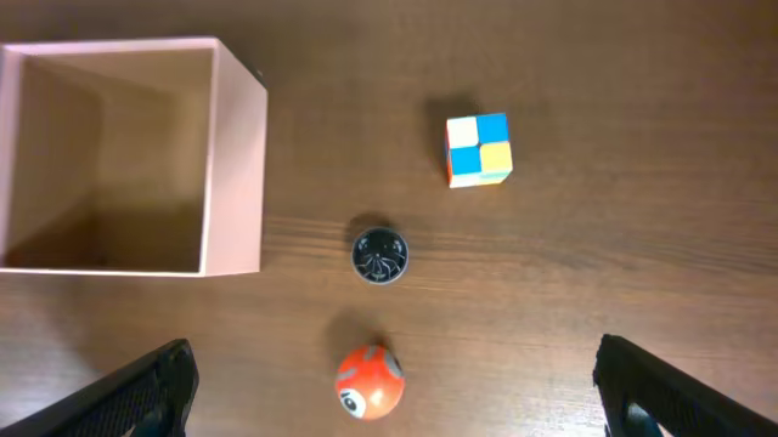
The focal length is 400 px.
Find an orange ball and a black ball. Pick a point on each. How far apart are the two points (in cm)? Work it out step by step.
Orange ball: at (367, 382), depth ≈ 31.6 cm
Black ball: at (379, 254), depth ≈ 36.0 cm
Difference in the image plane ≈ 10.0 cm
Depth difference = 36.0 - 31.6 = 4.4 cm
Total distance = √(difference in the image plane² + depth difference²) = √(10.0² + 4.4²) = 10.9 cm
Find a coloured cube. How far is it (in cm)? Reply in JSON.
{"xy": [477, 149], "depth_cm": 33.2}
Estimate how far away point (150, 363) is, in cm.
8.1
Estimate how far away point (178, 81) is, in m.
0.381
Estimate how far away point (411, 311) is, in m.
0.373
